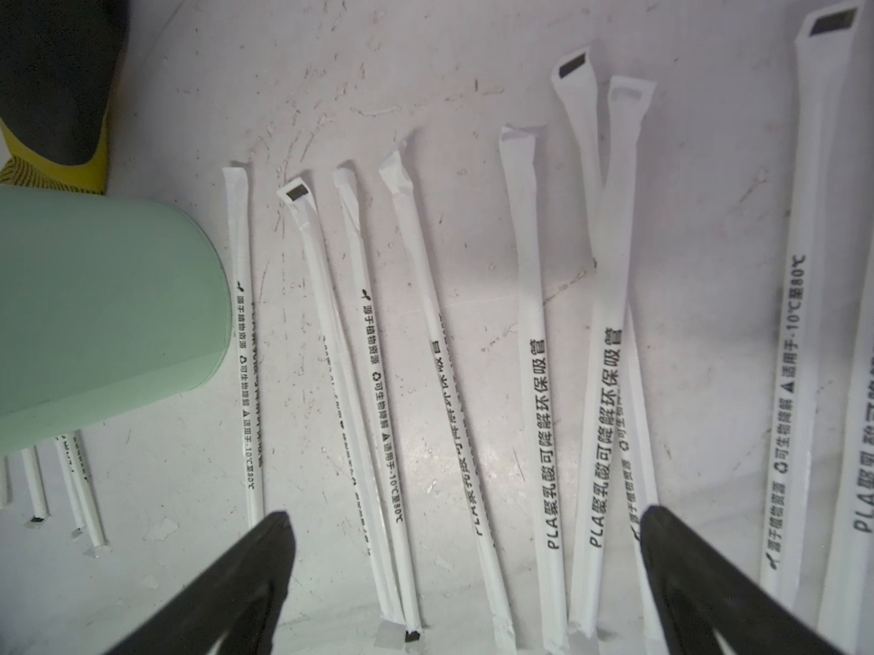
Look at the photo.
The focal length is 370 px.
Prompt: Depth reading at the mint-green cup? Report lengths in inches. Answer in a sentence.
Response: I'd say 5.7 inches.

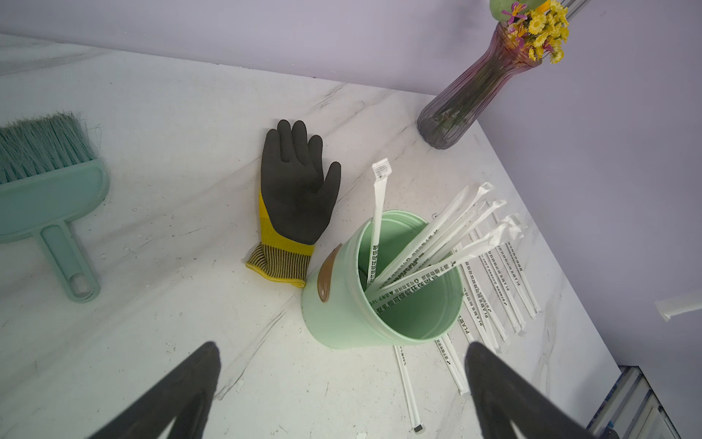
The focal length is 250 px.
Prompt: Depth reading at the green hand brush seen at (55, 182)? Report lengths in inches. Answer in a sentence.
Response: I'd say 9.8 inches.

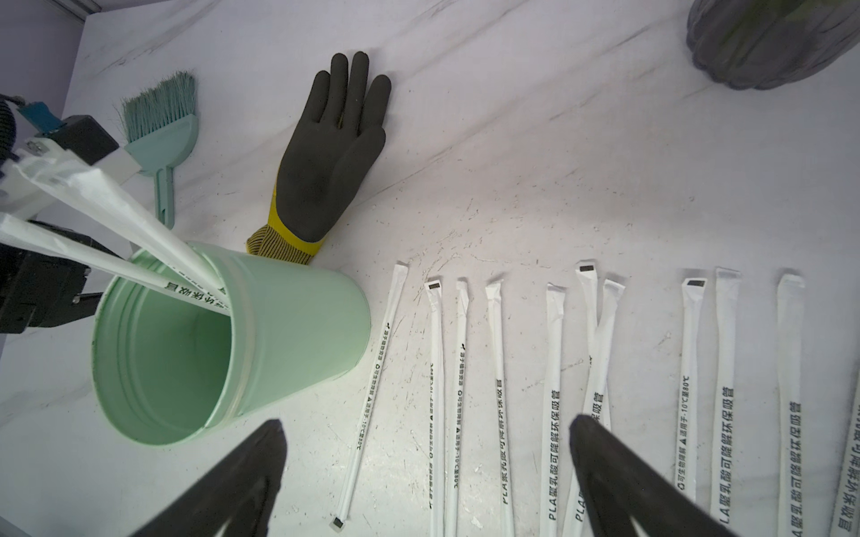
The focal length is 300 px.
Prompt: Depth reading at the black glove? Report lengths in inches. Answer in a sentence.
Response: I'd say 12.3 inches.

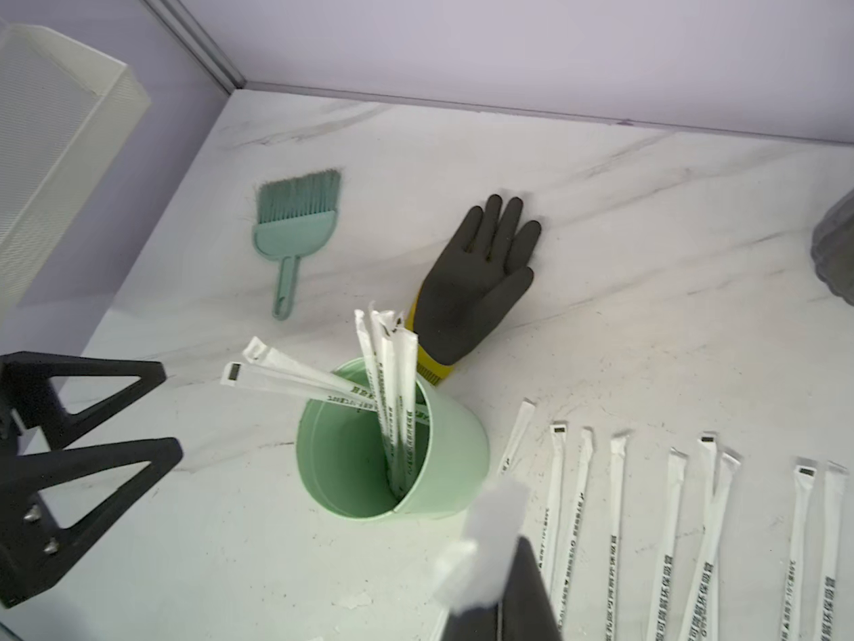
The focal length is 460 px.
Prompt: Depth reading at the glove seen at (478, 281)? Report lengths in inches. Answer in a sentence.
Response: I'd say 19.4 inches.

